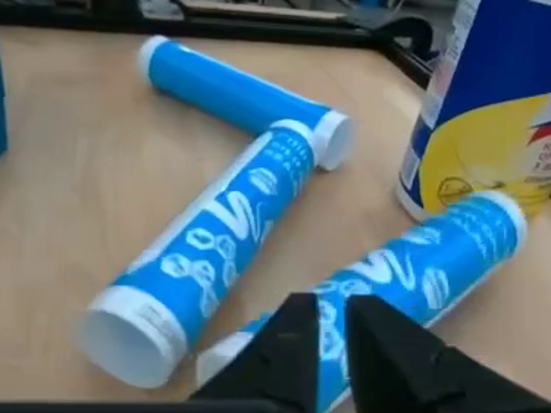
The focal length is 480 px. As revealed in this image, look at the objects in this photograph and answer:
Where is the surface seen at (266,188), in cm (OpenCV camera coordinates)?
(-0.5, -1.0, 28.0)

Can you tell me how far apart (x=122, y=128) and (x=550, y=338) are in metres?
0.351

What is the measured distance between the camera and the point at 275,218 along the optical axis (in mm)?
284

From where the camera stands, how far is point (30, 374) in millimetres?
210

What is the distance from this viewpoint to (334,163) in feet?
1.272

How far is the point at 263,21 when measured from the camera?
665mm

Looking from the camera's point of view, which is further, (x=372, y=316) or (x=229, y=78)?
(x=229, y=78)

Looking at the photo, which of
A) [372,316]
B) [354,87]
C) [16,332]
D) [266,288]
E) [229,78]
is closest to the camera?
[372,316]

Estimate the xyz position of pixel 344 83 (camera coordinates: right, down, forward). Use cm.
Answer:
(8.2, -14.6, 56.3)

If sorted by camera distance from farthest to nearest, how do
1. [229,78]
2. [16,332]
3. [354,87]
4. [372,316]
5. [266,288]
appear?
1. [354,87]
2. [229,78]
3. [266,288]
4. [16,332]
5. [372,316]

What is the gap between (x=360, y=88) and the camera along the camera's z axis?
0.557m

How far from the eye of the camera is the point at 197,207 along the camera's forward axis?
0.826 ft

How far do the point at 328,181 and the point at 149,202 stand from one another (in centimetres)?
14.2

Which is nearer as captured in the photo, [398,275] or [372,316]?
[372,316]

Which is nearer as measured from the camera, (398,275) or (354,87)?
(398,275)

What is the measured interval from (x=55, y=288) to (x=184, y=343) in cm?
9.6

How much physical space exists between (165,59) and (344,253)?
0.259 m

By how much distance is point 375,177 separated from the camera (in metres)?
0.396

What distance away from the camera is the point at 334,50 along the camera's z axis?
661mm

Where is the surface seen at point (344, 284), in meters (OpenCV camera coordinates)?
(0.030, 0.034, 0.204)

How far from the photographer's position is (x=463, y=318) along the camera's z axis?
0.275 metres

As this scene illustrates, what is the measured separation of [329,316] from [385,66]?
1.711 ft

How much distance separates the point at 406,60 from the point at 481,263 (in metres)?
0.454
